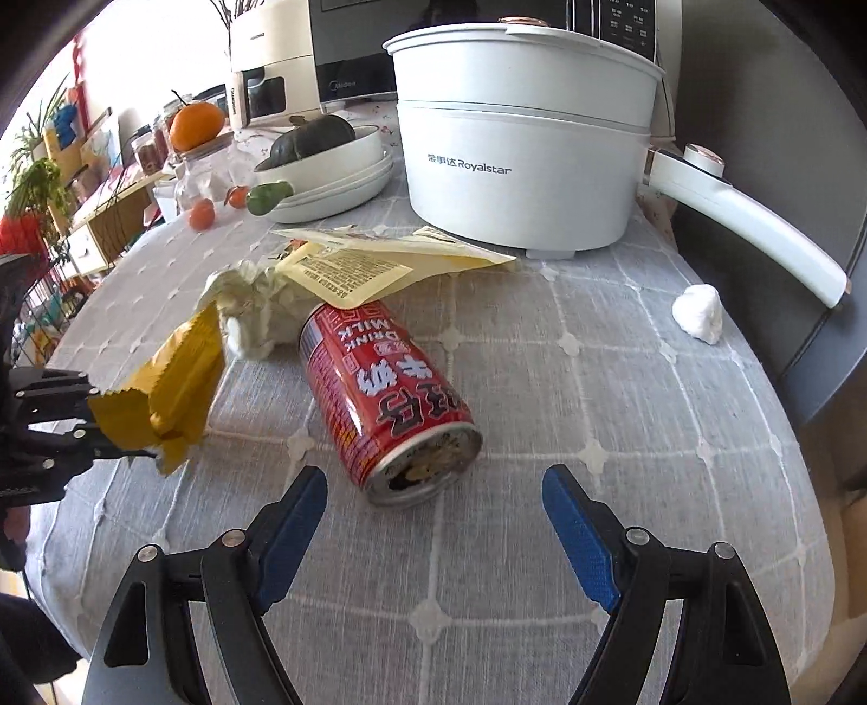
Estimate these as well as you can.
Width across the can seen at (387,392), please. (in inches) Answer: around 2 in
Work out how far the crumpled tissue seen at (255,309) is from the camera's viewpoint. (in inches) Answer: around 6 in
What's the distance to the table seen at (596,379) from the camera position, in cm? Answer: around 17 cm
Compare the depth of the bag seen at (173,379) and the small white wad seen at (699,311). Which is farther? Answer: the small white wad
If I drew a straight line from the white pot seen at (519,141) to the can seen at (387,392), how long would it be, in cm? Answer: around 18 cm
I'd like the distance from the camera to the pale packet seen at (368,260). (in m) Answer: around 0.16 m
